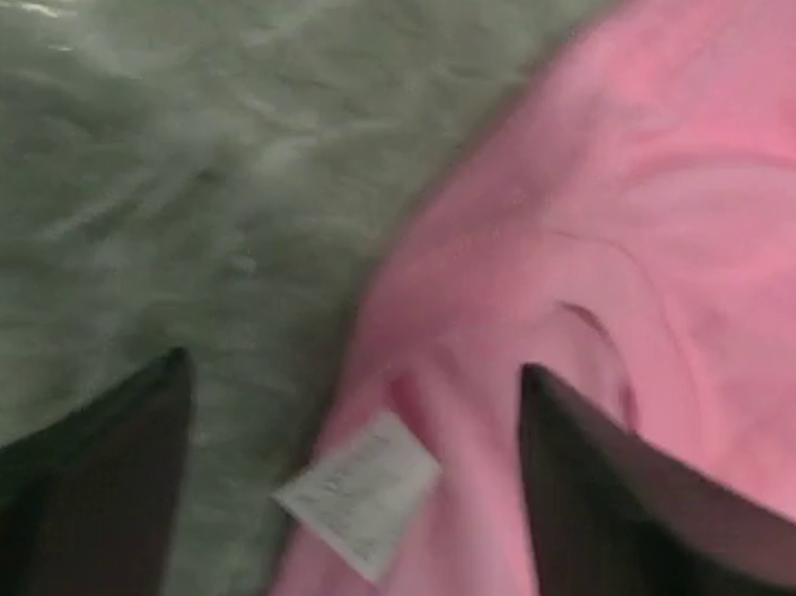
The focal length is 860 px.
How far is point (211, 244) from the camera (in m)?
0.173
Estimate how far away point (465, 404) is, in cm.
20.9
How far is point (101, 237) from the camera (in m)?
0.163
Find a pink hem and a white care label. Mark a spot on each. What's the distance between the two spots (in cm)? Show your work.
Pink hem: at (742, 250), depth ≈ 21.8 cm
White care label: at (362, 494), depth ≈ 20.0 cm
Difference across the image ≈ 11.2 cm
Depth difference = 21.8 - 20.0 = 1.8 cm
Total distance = √(difference across the image² + depth difference²) = √(11.2² + 1.8²) = 11.3 cm
